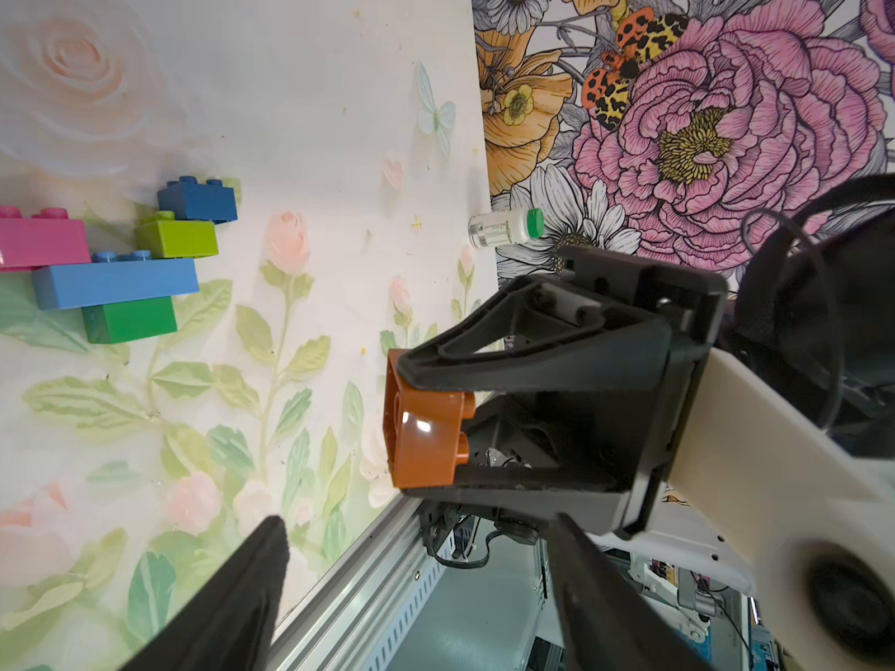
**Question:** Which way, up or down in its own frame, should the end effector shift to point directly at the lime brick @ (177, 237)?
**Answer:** Up.

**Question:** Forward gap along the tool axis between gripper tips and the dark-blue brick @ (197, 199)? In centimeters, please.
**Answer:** 17.0 centimeters.

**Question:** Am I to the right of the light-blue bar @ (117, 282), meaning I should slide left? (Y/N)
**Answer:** Y.

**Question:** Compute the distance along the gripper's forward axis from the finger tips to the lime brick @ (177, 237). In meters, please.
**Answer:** 0.151 meters.

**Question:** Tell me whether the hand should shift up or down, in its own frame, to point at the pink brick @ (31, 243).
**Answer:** Up.

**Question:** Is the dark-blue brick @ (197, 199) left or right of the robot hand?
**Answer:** Left.

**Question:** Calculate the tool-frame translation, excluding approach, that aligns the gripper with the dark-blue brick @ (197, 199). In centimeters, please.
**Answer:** 13.3 centimeters left, 4.9 centimeters up.

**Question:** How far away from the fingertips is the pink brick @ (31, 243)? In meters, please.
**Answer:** 0.202 meters.

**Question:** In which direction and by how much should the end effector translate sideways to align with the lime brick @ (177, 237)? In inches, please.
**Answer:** 5.5 inches left.

